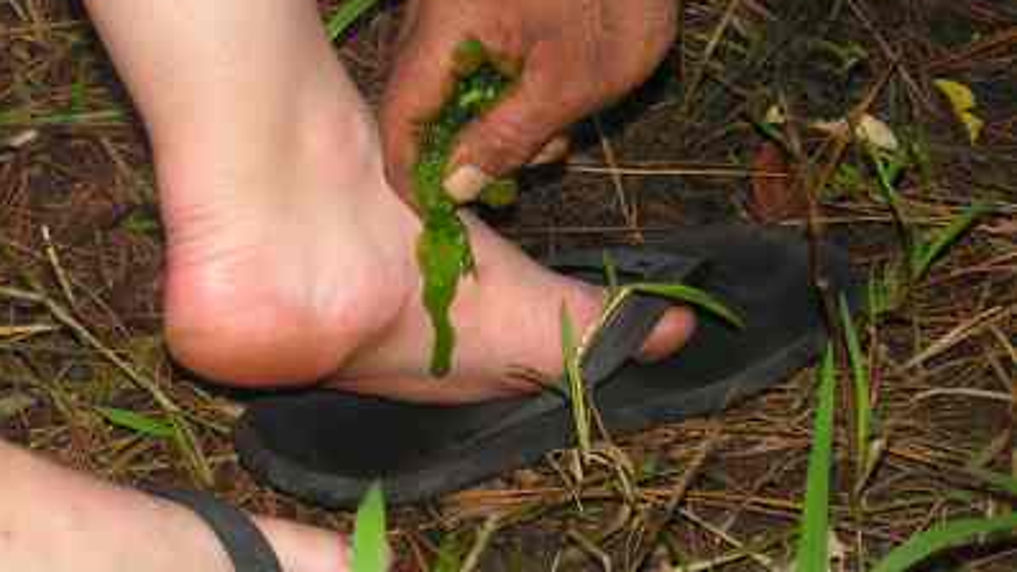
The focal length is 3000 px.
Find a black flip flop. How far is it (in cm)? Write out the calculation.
Position in the image: (542, 425)
Opposite edges: (267, 481), (849, 277)
Apparent span = sqrt((849 - 267)^2 + (481 - 277)^2) = 617 px
True span ≈ 25.0 cm
Distance = focal length * true span / apparent span = 3000 * 25.0 / 617 = 121.6 cm
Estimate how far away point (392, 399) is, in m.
1.218
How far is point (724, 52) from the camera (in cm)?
140.3
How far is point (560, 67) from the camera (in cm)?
114.9
